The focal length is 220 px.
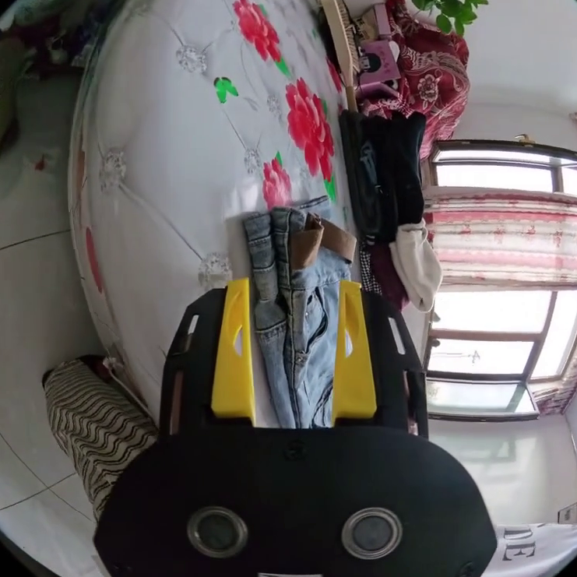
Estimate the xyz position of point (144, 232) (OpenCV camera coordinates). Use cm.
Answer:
(-10.2, -3.8, 13.2)

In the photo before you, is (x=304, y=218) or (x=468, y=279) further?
(x=468, y=279)

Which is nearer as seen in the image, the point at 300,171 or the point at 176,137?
the point at 176,137

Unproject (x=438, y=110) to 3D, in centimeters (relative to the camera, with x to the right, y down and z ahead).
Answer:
(76.9, -91.4, 72.3)

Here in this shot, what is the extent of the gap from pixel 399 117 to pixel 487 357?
2.83 m

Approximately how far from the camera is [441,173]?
1605 millimetres

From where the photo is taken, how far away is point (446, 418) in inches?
71.76

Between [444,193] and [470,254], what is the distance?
1.972 feet

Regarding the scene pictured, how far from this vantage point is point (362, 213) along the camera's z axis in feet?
1.95

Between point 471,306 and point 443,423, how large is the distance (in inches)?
54.50

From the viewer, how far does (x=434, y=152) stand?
4.311 ft

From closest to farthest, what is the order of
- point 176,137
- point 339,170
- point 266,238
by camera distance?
point 176,137 → point 266,238 → point 339,170

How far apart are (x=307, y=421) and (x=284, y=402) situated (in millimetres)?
82

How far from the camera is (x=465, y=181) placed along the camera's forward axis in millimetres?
1503

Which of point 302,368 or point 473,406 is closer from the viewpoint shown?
point 302,368

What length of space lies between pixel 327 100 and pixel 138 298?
1.909 feet

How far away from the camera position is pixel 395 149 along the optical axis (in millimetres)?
465

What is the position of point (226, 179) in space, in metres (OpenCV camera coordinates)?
(-0.059, -0.100, 0.183)

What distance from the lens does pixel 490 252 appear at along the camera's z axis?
4.666 feet

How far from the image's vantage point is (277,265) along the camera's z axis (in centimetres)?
20.8

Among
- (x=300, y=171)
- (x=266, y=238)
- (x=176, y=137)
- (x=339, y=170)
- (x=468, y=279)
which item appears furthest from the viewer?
(x=468, y=279)

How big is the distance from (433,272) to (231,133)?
0.76 metres

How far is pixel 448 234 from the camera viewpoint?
159.7 centimetres
